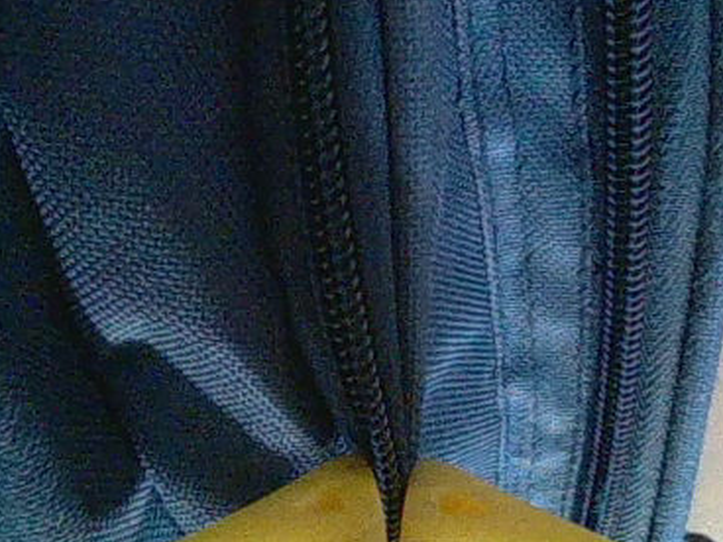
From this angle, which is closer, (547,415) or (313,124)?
(313,124)

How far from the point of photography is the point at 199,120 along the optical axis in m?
0.079

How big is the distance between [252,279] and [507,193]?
35 millimetres

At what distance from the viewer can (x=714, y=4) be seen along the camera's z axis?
0.091 metres

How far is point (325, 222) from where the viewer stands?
0.082 meters

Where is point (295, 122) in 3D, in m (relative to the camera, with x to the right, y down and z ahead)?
(-0.007, -0.015, 0.079)

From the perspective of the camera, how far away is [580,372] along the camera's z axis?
0.364 feet

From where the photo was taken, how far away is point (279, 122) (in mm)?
80

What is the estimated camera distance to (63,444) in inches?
3.38

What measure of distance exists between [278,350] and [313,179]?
0.069 ft

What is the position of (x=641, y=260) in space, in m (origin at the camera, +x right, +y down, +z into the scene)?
(0.037, -0.001, 0.101)

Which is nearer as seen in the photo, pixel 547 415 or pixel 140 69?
pixel 140 69

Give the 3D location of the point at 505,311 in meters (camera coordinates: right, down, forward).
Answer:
(0.020, 0.005, 0.105)

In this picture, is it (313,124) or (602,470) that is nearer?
(313,124)

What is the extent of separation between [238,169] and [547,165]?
4.0cm

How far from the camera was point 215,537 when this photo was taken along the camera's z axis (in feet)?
0.244

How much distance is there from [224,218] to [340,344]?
19 mm

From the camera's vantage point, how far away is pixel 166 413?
3.48 inches

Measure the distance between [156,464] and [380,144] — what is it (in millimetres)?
45

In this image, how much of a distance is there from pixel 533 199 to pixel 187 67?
47 mm

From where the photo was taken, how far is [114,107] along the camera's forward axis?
0.076 m
